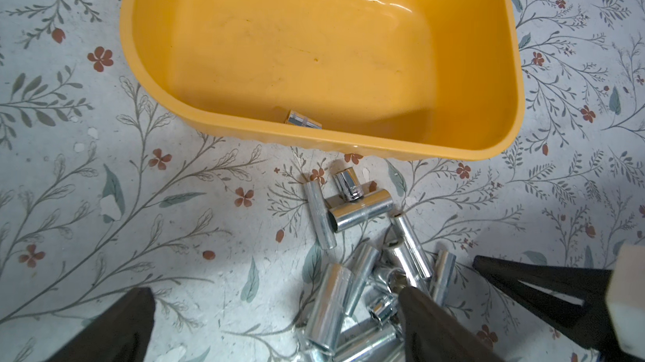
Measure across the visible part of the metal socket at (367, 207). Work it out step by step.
True size ≈ 4.9 cm
Edge pixels: (330, 222), (391, 198)
Size in pixels = √((391 − 330)² + (222 − 198)²) = 66 px
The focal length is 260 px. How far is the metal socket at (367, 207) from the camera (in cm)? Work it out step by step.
Depth = focal length × true size ÷ size in pixels = 260 × 4.9 ÷ 66 = 19.3 cm
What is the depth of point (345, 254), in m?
0.19
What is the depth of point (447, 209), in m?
0.21
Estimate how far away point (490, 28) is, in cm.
19.6
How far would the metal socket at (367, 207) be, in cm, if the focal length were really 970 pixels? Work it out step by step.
Depth = focal length × true size ÷ size in pixels = 970 × 4.9 ÷ 66 = 72.0 cm
